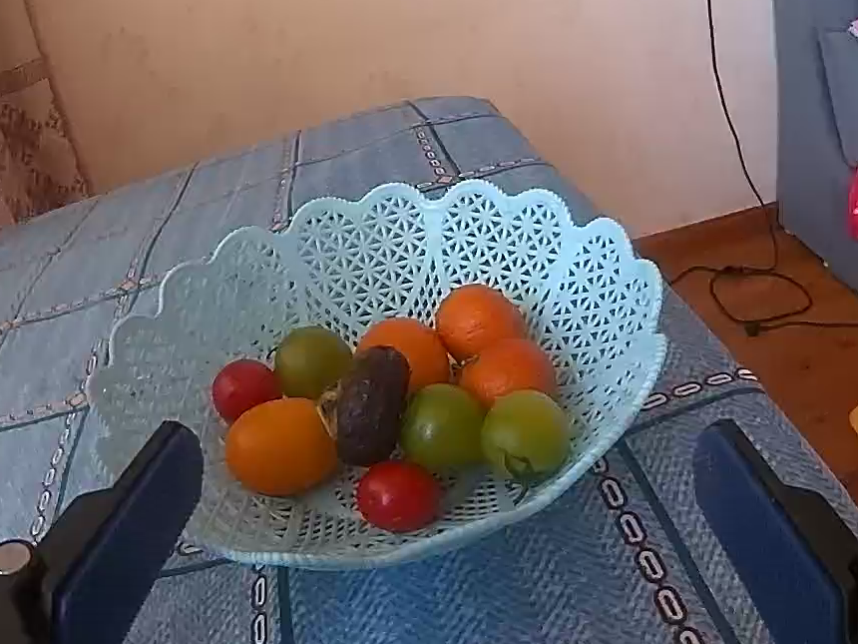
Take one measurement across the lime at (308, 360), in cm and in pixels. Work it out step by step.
Actual size ≈ 3.2 cm
Edge pixels: (279, 385), (338, 336)
Apparent size = √((338 - 279)² + (385 - 336)²) = 77 px
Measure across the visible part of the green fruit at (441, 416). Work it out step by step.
Actual size ≈ 2.8 cm
Edge pixels: (441, 383), (441, 469)
Apparent size = 469 - 383 = 86 px
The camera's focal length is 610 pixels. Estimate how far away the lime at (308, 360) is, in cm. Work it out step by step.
Depth = focal length × actual size / apparent size = 610 × 3.2 / 77 = 25.4 cm
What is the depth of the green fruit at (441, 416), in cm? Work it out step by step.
Depth = focal length × actual size / apparent size = 610 × 2.8 / 86 = 19.9 cm
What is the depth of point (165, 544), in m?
0.089
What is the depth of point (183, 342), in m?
0.252
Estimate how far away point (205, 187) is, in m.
0.568
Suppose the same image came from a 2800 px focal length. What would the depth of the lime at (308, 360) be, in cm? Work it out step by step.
Depth = focal length × actual size / apparent size = 2800 × 3.2 / 77 = 116.4 cm
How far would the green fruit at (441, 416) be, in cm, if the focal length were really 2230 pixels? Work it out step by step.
Depth = focal length × actual size / apparent size = 2230 × 2.8 / 86 = 72.6 cm
